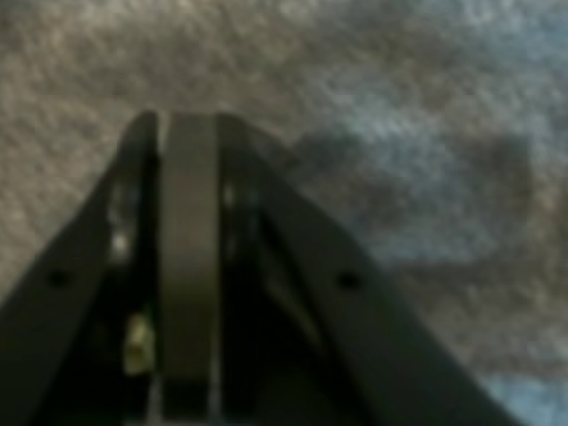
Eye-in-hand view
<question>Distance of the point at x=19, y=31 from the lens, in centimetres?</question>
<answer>12.8</answer>
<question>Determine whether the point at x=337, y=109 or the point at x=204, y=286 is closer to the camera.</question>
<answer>point at x=204, y=286</answer>
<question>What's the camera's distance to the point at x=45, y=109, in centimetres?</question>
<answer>13.1</answer>
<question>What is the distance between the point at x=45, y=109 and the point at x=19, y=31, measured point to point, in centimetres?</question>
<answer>1.5</answer>
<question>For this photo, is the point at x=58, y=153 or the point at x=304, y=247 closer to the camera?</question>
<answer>point at x=304, y=247</answer>
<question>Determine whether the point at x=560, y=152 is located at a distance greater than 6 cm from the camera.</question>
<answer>Yes.</answer>
